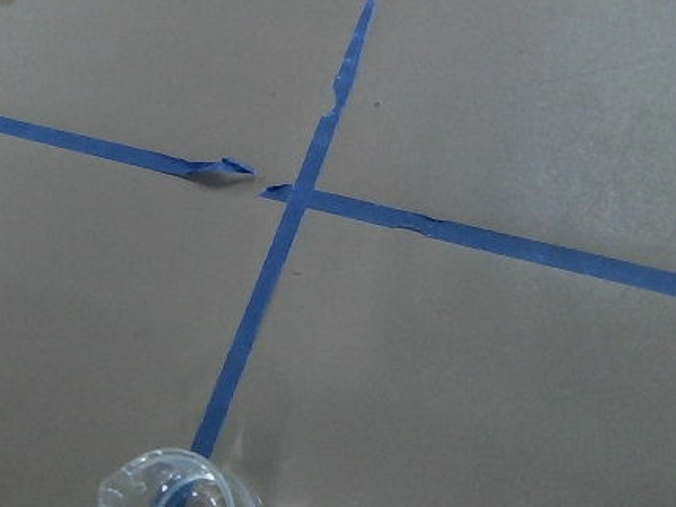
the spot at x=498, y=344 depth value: 31.2 centimetres
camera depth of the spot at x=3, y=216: 37.5 centimetres
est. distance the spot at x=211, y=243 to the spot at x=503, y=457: 16.2 centimetres
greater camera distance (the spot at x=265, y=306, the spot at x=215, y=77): The spot at x=215, y=77
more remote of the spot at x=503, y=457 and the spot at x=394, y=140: The spot at x=394, y=140
